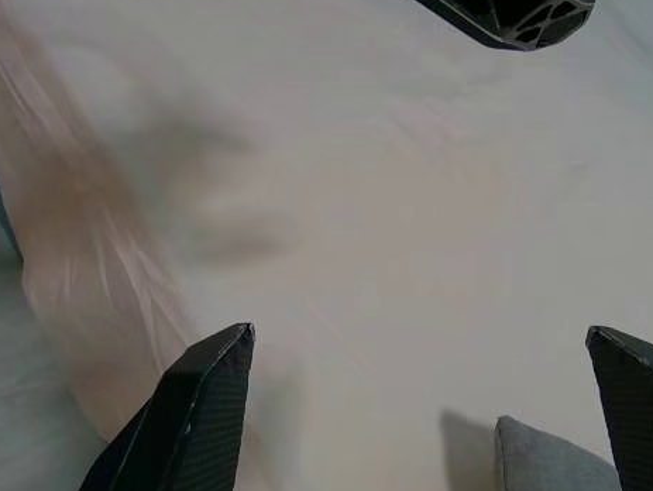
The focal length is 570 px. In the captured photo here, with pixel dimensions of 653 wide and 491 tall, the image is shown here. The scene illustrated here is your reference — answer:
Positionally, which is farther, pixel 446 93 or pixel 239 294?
pixel 446 93

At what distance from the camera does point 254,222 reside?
363 mm

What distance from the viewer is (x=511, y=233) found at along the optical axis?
44.6 centimetres

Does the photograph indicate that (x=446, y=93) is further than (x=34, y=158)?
Yes

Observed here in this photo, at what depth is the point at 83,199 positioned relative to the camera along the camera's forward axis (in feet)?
1.21

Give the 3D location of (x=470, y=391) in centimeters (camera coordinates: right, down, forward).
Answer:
(9.1, 9.2, 35.0)

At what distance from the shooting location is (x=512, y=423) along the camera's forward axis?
0.32 m

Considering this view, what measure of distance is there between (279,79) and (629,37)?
59.9 centimetres

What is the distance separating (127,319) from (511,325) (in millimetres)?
252

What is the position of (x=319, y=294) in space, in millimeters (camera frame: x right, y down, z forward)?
(-4, 30, 349)

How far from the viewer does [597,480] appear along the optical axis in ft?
0.89

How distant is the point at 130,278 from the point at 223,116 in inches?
5.37

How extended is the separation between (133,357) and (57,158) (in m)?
0.14

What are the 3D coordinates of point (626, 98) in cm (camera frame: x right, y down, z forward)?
(40.2, -19.8, 73.6)

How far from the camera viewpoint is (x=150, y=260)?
336mm

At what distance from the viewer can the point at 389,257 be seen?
384mm

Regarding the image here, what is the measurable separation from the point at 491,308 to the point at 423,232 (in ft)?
0.24

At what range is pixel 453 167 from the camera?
46.4 cm

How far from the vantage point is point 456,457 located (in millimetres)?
326

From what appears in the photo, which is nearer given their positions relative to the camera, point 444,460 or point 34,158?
point 444,460

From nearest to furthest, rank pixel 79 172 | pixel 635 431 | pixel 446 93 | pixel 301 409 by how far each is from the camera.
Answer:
pixel 635 431 < pixel 301 409 < pixel 79 172 < pixel 446 93

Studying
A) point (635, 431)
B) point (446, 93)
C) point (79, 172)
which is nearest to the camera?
point (635, 431)

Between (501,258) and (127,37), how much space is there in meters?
0.32
